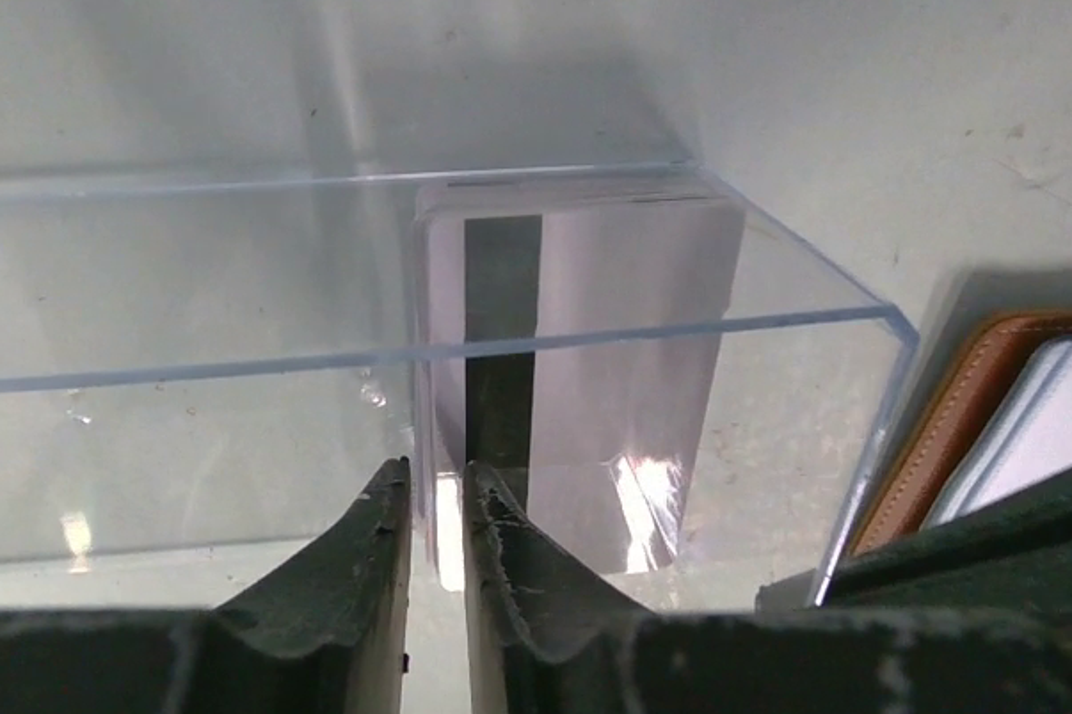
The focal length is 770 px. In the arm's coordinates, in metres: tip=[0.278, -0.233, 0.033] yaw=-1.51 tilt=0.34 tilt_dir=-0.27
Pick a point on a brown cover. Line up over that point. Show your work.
Brown cover: pixel (989, 363)
Where the gripper would land: (433, 472)
Gap right in the image ≈ 0.127 m
Gap up in the image ≈ 0.008 m
Image right, in the arm's axes = (cos(yaw), sin(yaw)) = (cos(-1.51), sin(-1.51)) = (0.061, -0.998)
Image up, in the arm's axes = (-sin(yaw), cos(yaw)) = (0.998, 0.061)
Move = gap right · image right + gap up · image up = 0.127 · (0.061, -0.998) + 0.008 · (0.998, 0.061) = (0.016, -0.126) m
Target = tip + move = (0.278, -0.233) + (0.016, -0.126) = (0.294, -0.359) m
Length of the move = √(0.016² + (-0.126)²) = 0.127 m
Lined up before the move (within 0.02 m)? 0.127 ≥ 0.02, so no
